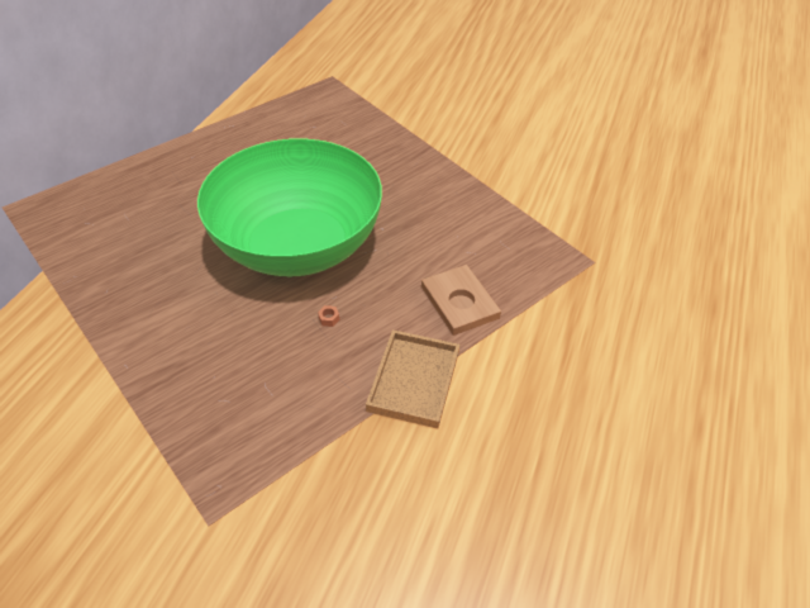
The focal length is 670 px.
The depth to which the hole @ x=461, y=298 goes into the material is 0.8 centimeters.
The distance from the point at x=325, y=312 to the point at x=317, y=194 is 14.5 centimeters.
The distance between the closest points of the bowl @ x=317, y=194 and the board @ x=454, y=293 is 6.1 centimeters.
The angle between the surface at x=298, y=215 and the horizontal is 0°.
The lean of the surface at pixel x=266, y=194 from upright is 43°.
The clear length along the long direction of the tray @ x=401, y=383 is 7.0 centimeters.
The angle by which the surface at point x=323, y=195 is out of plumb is 46°.
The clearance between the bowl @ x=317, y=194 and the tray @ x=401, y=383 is 7.6 centimeters.
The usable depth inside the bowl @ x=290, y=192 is 5.7 centimeters.
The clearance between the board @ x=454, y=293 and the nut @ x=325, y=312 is 8.1 centimeters.
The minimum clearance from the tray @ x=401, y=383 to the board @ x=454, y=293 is 1.6 centimeters.
